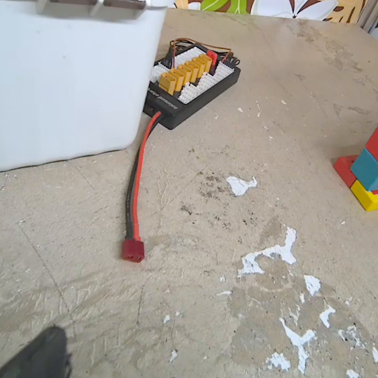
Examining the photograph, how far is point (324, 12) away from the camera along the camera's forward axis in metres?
0.710

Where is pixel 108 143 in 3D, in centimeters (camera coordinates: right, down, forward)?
(-6.0, -3.5, 29.0)

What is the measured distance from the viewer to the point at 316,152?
37.9cm

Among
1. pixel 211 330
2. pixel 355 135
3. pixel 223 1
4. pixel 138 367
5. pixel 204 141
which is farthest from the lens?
pixel 223 1

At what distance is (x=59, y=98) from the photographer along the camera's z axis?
0.783 ft

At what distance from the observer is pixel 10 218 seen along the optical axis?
0.831 feet

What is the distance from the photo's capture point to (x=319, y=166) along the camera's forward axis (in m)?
0.364

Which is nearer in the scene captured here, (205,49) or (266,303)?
(266,303)

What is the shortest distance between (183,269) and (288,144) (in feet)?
0.622

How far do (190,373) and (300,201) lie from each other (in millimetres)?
171

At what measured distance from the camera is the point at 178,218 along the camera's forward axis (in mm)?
282

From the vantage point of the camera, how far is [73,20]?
201mm

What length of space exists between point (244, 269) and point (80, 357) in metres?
0.114

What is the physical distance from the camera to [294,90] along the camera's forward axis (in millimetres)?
456

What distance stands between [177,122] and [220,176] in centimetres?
6.7

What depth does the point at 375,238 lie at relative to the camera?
0.315 meters

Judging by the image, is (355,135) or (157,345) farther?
(355,135)

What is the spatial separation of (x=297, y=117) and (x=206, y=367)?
28.9 centimetres

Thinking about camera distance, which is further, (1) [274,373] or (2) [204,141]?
(2) [204,141]

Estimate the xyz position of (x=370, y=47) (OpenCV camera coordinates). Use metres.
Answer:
(0.367, -0.268, 0.654)

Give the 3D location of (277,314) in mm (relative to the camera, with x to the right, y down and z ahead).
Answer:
(62, 79, 249)

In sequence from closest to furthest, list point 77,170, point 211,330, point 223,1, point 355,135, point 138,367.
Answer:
1. point 138,367
2. point 211,330
3. point 77,170
4. point 355,135
5. point 223,1

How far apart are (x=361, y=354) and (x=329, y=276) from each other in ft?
0.177
